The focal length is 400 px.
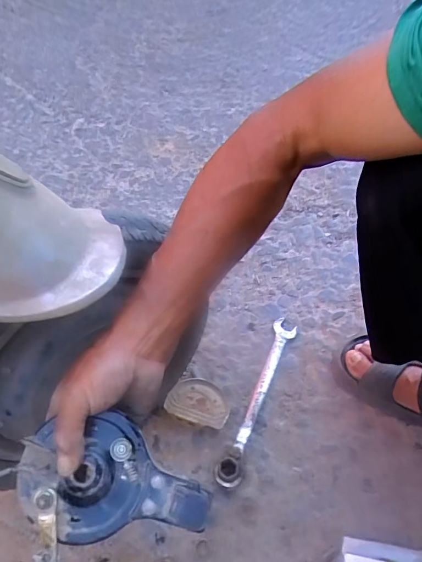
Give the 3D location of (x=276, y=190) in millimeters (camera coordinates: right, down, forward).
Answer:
(59, -81, 363)

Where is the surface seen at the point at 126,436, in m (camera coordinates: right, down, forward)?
(-0.072, 0.132, 0.344)

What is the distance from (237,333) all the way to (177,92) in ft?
2.490

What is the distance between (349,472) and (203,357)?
0.264 meters

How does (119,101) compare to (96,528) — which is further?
(119,101)

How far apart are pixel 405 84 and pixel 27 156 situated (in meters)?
0.952

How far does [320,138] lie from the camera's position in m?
0.318

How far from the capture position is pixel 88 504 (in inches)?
12.81

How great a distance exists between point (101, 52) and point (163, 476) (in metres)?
1.211

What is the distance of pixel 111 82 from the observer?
113.4cm

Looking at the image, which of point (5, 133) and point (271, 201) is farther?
point (5, 133)

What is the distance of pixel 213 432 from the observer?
1.923ft

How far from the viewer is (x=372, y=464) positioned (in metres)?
0.548

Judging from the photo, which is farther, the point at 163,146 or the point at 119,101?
the point at 119,101

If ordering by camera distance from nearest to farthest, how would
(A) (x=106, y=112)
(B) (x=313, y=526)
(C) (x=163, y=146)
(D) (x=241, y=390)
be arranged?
1. (B) (x=313, y=526)
2. (D) (x=241, y=390)
3. (C) (x=163, y=146)
4. (A) (x=106, y=112)

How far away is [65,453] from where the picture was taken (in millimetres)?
314

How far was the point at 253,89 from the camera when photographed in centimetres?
110.2

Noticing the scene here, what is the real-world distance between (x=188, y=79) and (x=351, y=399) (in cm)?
96.0

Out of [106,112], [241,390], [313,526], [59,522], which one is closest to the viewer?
[59,522]

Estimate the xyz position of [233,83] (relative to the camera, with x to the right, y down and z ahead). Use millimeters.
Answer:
(61, -545, 1112)

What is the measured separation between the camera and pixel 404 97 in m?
0.237

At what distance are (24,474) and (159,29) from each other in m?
1.440

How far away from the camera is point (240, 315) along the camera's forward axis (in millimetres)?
695
